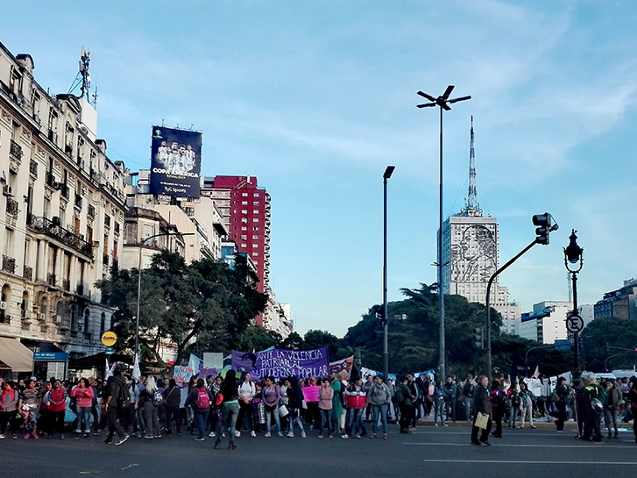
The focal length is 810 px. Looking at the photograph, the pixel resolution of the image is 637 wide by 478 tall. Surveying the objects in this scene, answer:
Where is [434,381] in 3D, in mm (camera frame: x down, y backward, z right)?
(5529, -31446, 4477)

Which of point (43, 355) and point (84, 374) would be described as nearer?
point (43, 355)

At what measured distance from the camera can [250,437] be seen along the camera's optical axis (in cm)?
2089

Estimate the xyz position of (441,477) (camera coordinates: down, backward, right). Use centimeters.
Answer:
(357, -1218, 184)

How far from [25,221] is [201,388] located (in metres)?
24.6

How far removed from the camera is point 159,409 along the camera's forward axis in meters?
22.2

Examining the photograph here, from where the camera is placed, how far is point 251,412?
2152 centimetres

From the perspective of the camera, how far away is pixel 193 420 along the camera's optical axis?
22.5 metres

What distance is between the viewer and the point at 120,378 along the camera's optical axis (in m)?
18.6

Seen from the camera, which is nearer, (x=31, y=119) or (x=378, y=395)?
(x=378, y=395)

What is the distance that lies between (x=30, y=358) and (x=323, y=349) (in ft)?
58.9

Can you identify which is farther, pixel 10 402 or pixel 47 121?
pixel 47 121

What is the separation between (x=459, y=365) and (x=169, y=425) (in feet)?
179

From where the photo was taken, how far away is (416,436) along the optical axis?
2146 centimetres

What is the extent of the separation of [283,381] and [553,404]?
13156 mm

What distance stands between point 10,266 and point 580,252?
91.5 ft

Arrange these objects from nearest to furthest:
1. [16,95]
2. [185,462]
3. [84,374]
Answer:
[185,462] → [16,95] → [84,374]

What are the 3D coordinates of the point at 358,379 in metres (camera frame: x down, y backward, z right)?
(3.97, -23.03, 1.14)

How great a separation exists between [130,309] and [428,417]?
2303 cm

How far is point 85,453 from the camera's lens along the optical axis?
52.1 feet

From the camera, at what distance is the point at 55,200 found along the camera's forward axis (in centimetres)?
4574

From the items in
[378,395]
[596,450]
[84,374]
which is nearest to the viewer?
[596,450]

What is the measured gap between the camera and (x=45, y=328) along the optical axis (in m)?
44.1
